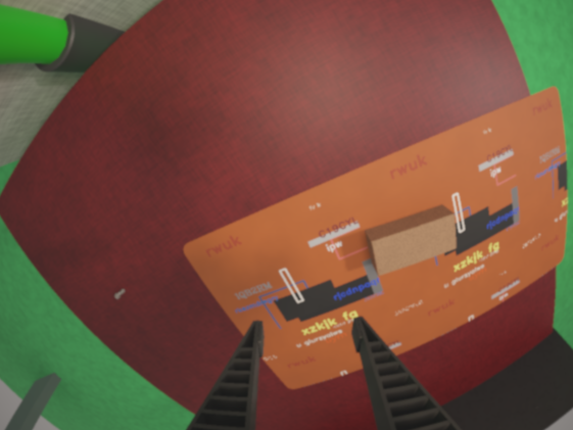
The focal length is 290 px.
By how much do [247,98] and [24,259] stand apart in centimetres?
179.9

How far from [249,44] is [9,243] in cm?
187.3

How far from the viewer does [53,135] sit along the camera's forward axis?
12.49 inches

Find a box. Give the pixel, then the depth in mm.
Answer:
[411,239], 341 mm

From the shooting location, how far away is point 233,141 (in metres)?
0.330

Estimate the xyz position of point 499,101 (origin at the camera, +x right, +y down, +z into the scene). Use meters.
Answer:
(0.294, -0.154, 0.304)

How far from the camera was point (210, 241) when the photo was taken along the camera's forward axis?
37.9 centimetres

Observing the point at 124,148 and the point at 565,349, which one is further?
the point at 565,349

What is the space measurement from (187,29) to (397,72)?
253 millimetres

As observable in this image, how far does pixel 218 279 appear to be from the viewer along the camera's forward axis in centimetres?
40.2

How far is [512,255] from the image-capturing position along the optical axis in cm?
39.8

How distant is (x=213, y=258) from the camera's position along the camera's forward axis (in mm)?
389

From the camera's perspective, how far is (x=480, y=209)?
365 millimetres

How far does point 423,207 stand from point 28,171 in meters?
0.605

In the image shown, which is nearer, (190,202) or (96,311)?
(190,202)

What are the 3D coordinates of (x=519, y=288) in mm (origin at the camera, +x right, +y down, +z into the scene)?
(453, 149, 429)

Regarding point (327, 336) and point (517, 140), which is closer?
point (517, 140)

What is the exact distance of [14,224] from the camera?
0.371 meters
